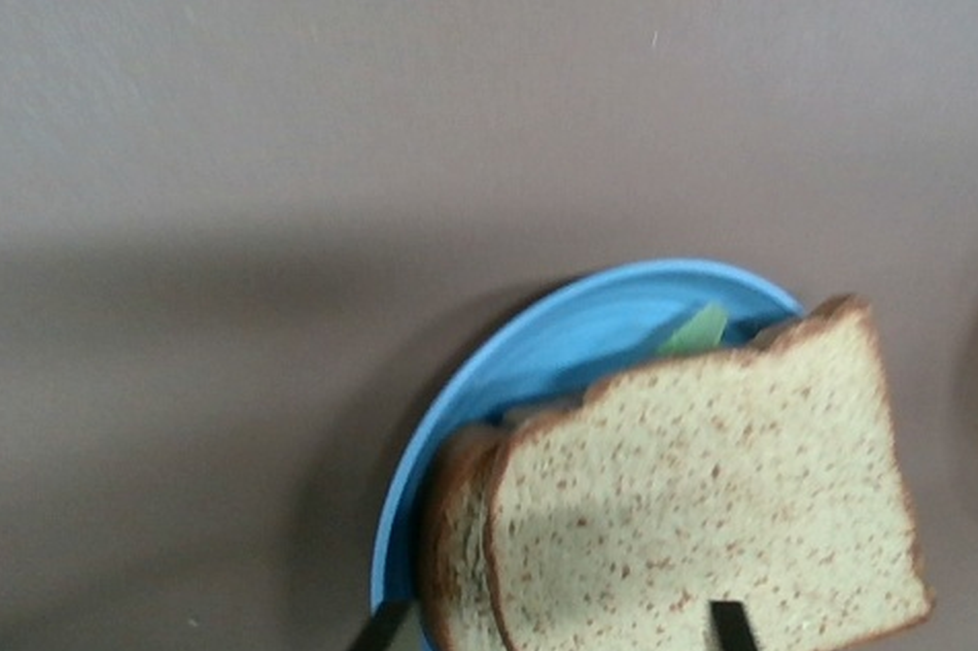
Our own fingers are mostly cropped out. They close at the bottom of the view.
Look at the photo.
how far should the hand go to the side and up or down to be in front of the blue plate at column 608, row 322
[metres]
0.009 m right, 0.057 m up.
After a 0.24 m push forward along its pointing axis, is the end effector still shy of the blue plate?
Nope.
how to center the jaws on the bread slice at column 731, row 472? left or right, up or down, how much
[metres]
0.048 m right, 0.011 m up.
